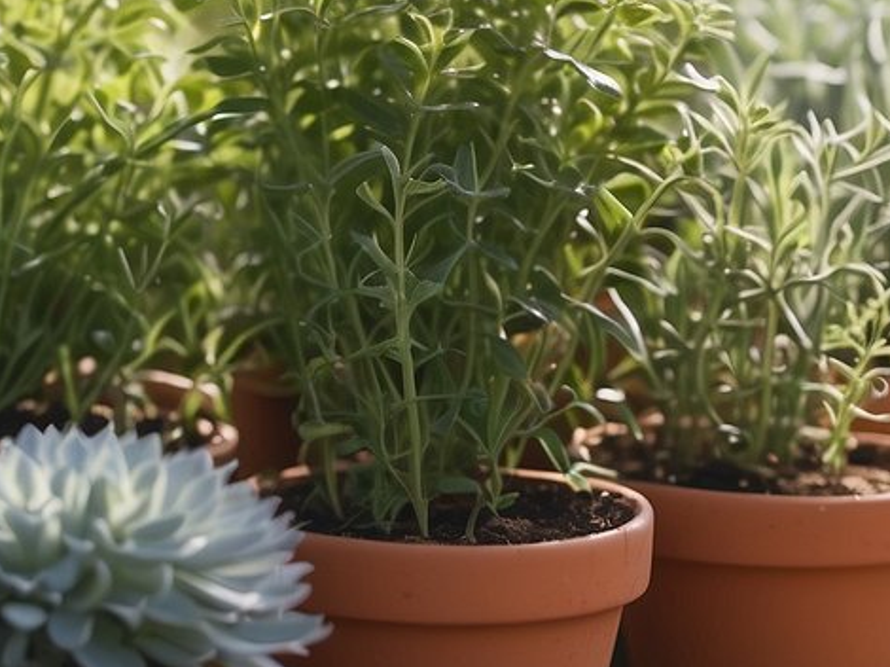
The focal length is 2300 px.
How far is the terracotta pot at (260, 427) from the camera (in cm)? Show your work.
Opposite edges: (260, 365), (268, 477)
Actual size: about 12.3 cm
Size in the image = sqrt((268 - 260)^2 + (477 - 365)^2) = 112 px
Distance = focal length * actual size / size in the image = 2300 * 12.3 / 112 = 252.6 cm
